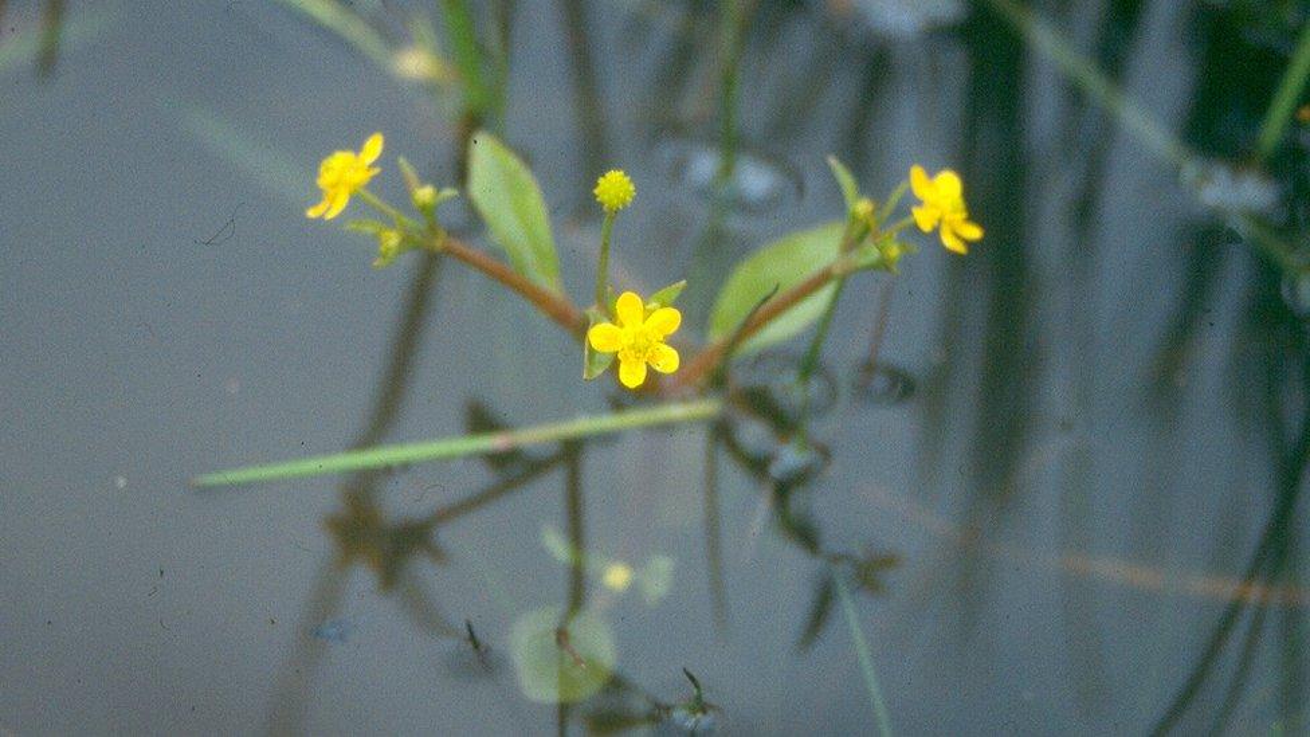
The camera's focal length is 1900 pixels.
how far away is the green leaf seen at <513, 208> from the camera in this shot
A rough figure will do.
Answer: 0.20 m
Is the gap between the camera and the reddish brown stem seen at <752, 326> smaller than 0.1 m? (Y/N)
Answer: N
